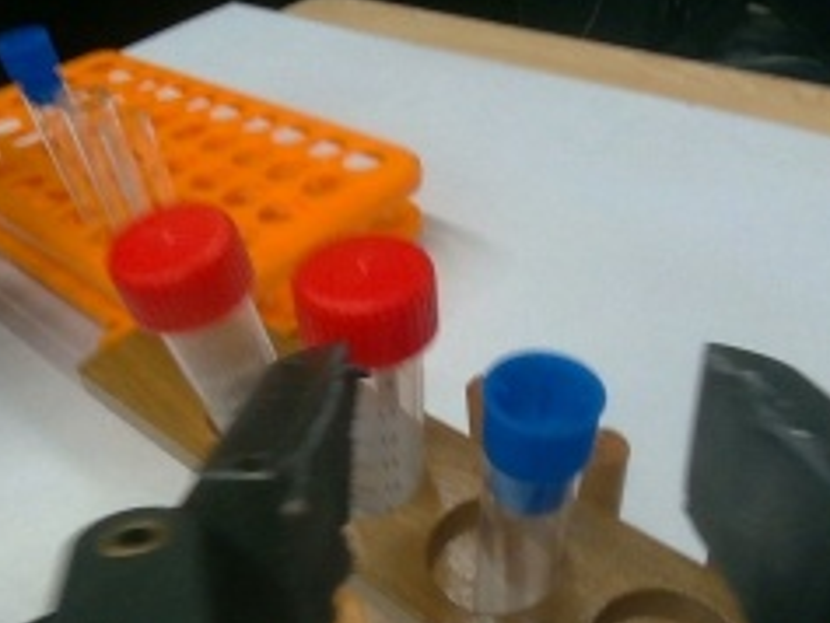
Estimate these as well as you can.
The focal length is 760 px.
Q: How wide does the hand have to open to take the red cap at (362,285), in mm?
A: 19 mm
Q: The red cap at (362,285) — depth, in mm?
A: 105 mm
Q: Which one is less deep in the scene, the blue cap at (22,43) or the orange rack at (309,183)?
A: the blue cap
